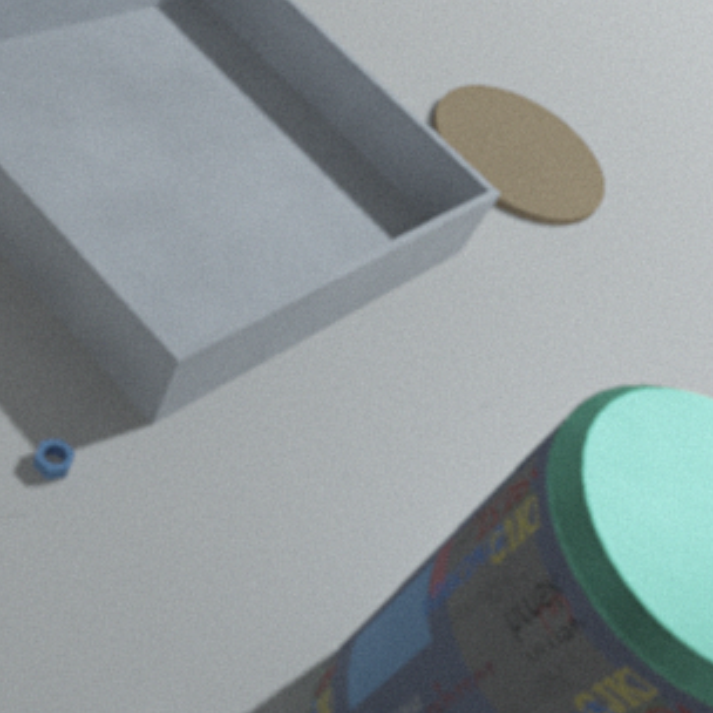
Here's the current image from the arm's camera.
the can seen at (594, 632) / the tray seen at (163, 151) distance	0.258 m
camera range to the can seen at (594, 632)	0.155 m
straight-line distance the coaster seen at (521, 153) to pixel (636, 167)	0.073 m
camera range gap the coaster seen at (521, 153) over the tray seen at (163, 151)	0.092 m
estimated depth of pixel (608, 282)	0.422 m
camera range to pixel (606, 123)	0.505 m
